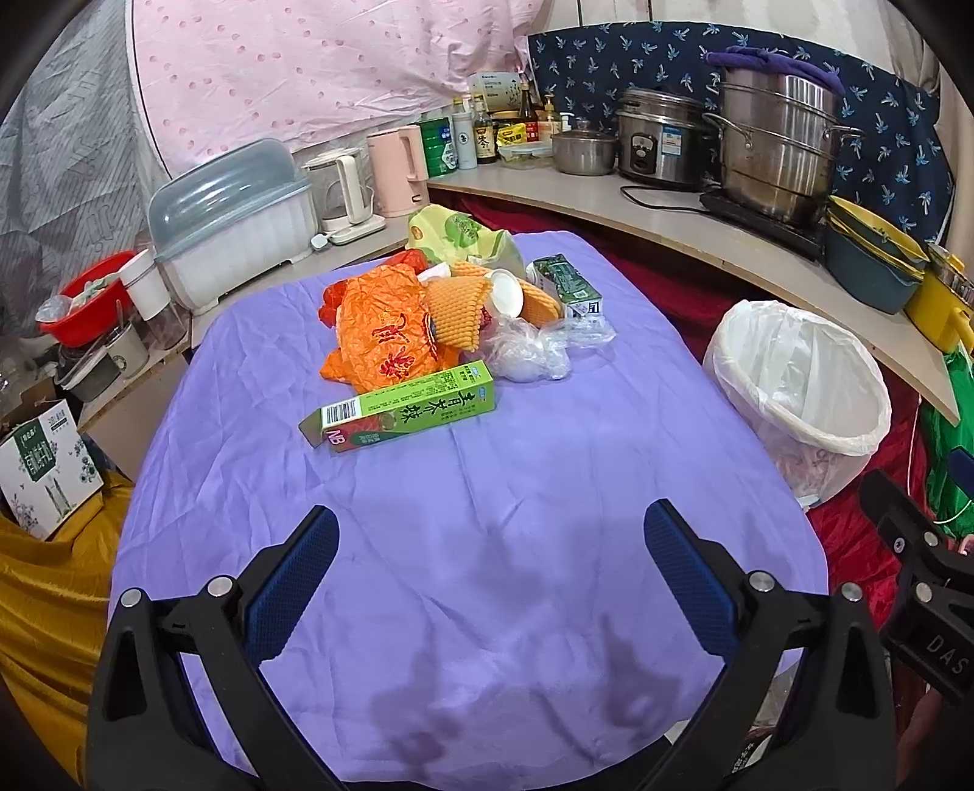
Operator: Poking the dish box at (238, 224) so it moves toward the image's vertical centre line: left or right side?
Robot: left
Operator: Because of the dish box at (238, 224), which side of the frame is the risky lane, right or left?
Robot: left
